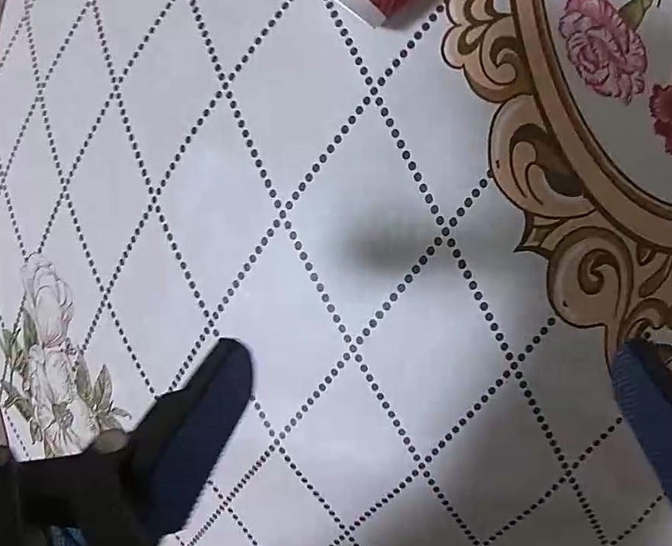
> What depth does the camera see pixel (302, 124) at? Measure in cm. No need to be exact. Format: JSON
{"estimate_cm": 19}
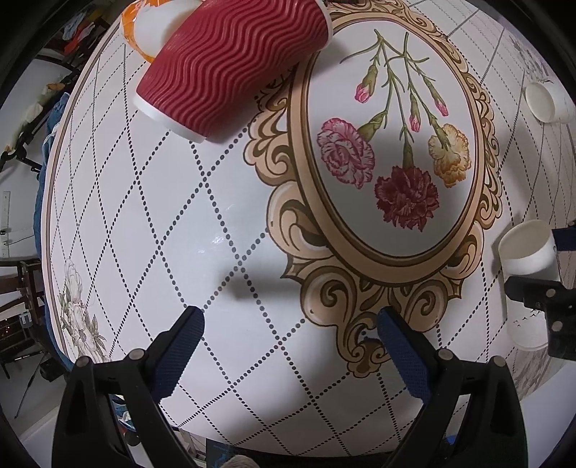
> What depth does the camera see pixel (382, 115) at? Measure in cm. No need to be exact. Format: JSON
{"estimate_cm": 13}
